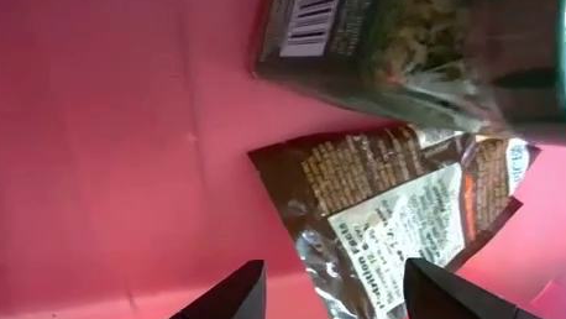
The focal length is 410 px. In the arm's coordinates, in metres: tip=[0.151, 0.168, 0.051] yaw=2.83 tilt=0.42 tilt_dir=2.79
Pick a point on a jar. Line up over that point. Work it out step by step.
Jar: at (455, 55)
Where the gripper would land: (284, 222)
Error right in the picture ~ 0.002 m
Error up in the picture ~ 0.056 m
Picture right, in the arm's axes = (cos(yaw), sin(yaw)) = (cos(2.83), sin(2.83)) = (-0.952, 0.307)
Picture up, in the arm's axes = (-sin(yaw), cos(yaw)) = (-0.307, -0.952)
Move = error right * picture right + error up * picture up = 0.002 * (-0.952, 0.307) + 0.056 * (-0.307, -0.952) = (-0.019, -0.053) m
New position = tip + move = (0.151, 0.168) + (-0.019, -0.053) = (0.132, 0.115) m
Length of the move = sqrt((-0.019)**2 + (-0.053)**2) = 0.056 m
Lined up before moving (within 0.02 m)? 0.056 >= 0.02, so no
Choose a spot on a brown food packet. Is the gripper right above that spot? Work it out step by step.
Brown food packet: at (408, 240)
Where the gripper would land: (284, 222)
Error right in the picture ~ 0.048 m
Error up in the picture ~ -0.013 m
Picture right, in the arm's axes = (cos(yaw), sin(yaw)) = (cos(2.83), sin(2.83)) = (-0.952, 0.307)
Picture up, in the arm's axes = (-sin(yaw), cos(yaw)) = (-0.307, -0.952)
Move = error right * picture right + error up * picture up = 0.048 * (-0.952, 0.307) + (-0.013) * (-0.307, -0.952) = (-0.042, 0.027) m
New position = tip + move = (0.151, 0.168) + (-0.042, 0.027) = (0.109, 0.195) m
Length of the move = sqrt((-0.042)**2 + 0.027**2) = 0.050 m
Lined up (within 0.02 m)? 0.050 >= 0.02, so no
